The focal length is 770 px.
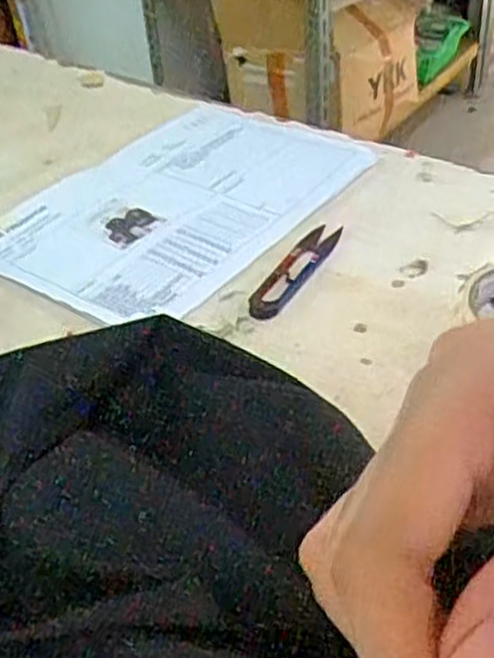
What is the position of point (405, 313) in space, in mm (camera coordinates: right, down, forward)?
(104, -10, 504)

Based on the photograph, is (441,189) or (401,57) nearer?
(441,189)

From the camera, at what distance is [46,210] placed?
2.075ft

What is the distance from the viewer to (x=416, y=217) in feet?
1.92

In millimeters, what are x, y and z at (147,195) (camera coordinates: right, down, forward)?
(-81, -110, 635)

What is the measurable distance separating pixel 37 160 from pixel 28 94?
16.1cm

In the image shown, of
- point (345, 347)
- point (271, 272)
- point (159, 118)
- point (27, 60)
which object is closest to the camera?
point (345, 347)

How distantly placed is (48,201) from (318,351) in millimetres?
285

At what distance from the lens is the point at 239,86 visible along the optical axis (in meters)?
1.83

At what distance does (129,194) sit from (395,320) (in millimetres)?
260

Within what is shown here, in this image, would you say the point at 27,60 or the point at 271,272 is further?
the point at 27,60

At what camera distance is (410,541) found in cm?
13.2

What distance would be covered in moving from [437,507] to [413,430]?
0.01m

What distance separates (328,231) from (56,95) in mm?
411

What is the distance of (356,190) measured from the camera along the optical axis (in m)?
0.61

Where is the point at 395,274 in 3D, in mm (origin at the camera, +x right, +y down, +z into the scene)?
(104, -38, 539)

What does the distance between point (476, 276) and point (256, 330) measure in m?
0.15

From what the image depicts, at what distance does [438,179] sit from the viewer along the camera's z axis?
2.060ft

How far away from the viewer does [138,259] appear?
0.57 m

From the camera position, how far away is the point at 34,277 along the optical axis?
567 mm

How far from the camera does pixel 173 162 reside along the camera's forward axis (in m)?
0.67

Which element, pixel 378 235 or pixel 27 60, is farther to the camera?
pixel 27 60

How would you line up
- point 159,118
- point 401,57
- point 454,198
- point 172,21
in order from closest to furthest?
1. point 454,198
2. point 159,118
3. point 172,21
4. point 401,57
